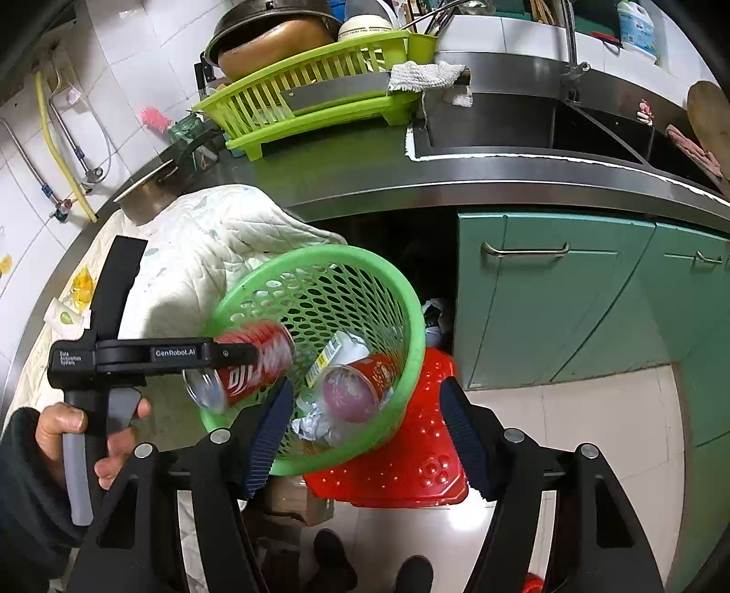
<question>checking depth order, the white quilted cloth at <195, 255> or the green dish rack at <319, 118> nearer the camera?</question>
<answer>The white quilted cloth.</answer>
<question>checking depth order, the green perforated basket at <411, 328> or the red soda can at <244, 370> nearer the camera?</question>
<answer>The red soda can.</answer>
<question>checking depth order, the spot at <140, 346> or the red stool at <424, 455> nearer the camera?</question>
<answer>The spot at <140, 346>.</answer>
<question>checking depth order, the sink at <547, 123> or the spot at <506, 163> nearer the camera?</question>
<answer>The spot at <506, 163>.</answer>
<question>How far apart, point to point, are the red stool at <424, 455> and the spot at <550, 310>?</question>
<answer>Roughly 33.4 centimetres.</answer>
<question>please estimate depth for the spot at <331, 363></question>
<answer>It's about 42.0 centimetres away.</answer>
